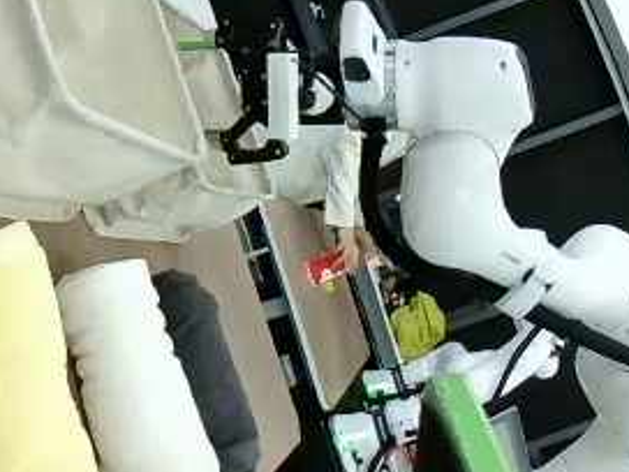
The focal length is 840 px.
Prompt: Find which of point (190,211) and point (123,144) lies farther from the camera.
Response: Point (190,211)

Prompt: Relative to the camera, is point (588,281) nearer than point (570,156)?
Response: Yes

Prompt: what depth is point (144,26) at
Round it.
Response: 28 in

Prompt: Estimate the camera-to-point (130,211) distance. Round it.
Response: 30 in

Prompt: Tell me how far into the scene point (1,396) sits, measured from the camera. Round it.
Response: 17 in

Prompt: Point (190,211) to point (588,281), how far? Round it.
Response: 17 in

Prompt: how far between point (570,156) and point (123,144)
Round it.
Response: 172 in

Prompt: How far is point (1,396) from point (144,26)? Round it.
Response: 15 in

